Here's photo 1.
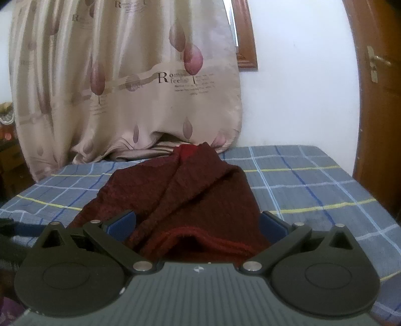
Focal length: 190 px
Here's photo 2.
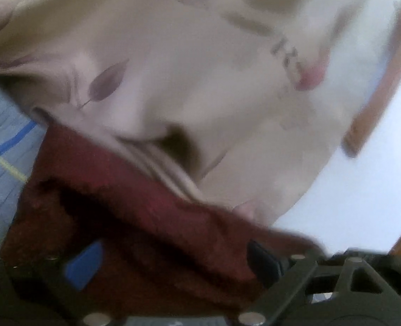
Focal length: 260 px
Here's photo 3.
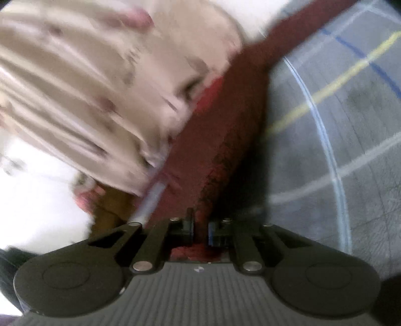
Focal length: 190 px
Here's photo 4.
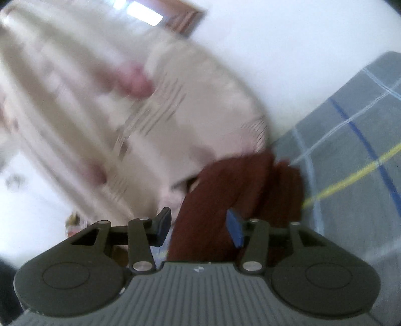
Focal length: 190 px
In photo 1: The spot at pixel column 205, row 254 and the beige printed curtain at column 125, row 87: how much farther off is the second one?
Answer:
approximately 19.3 in
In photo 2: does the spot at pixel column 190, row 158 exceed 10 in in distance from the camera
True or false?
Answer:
true
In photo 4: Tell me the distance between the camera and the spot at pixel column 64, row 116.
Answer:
approximately 22.6 in
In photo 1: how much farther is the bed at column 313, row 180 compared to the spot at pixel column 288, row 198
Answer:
approximately 2.3 in
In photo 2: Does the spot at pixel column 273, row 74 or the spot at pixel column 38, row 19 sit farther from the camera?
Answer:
the spot at pixel column 273, row 74
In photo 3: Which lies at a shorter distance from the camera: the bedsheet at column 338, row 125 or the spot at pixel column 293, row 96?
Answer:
the bedsheet at column 338, row 125
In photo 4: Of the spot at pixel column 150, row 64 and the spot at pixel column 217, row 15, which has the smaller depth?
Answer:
the spot at pixel column 217, row 15
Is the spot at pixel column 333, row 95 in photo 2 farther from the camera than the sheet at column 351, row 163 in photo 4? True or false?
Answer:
true
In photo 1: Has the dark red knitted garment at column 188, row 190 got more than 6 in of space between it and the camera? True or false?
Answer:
true
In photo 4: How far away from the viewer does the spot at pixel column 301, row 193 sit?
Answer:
approximately 9.2 in
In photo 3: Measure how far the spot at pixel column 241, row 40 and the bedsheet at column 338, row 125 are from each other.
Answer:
approximately 18.5 in
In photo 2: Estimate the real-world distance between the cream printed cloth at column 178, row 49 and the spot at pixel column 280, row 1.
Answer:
approximately 8.1 in
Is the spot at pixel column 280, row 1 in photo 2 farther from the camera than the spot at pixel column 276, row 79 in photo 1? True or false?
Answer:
false
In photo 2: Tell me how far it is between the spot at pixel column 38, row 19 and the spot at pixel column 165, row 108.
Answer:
approximately 8.9 in
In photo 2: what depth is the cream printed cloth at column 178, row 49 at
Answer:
approximately 15.3 in
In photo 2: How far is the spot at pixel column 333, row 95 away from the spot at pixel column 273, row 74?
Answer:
approximately 8.4 in
